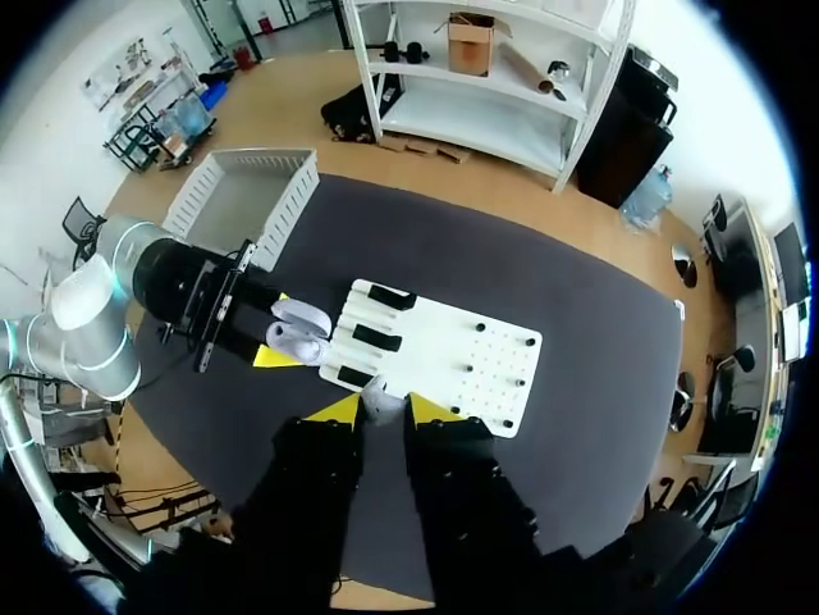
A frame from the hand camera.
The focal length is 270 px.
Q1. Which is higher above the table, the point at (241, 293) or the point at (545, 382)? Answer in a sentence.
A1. The one that's higher is the point at (241, 293).

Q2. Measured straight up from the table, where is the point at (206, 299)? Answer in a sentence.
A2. Measured up from the table, the point at (206, 299) is at 201 millimetres.

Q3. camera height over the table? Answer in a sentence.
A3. The camera is 381 millimetres above the table.

